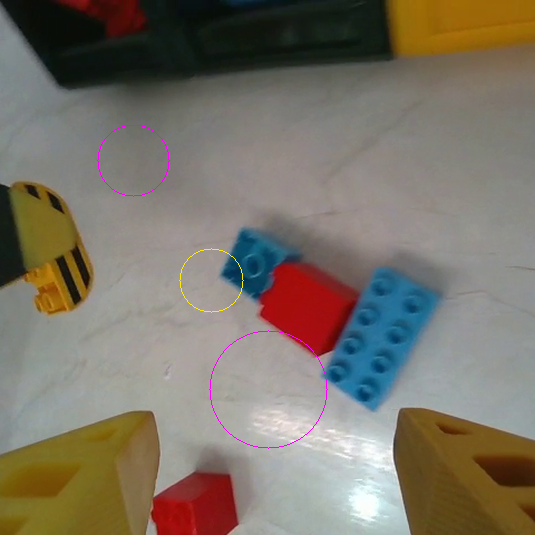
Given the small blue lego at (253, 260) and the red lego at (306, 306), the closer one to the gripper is the red lego.
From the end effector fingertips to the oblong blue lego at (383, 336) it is 12.1 cm.
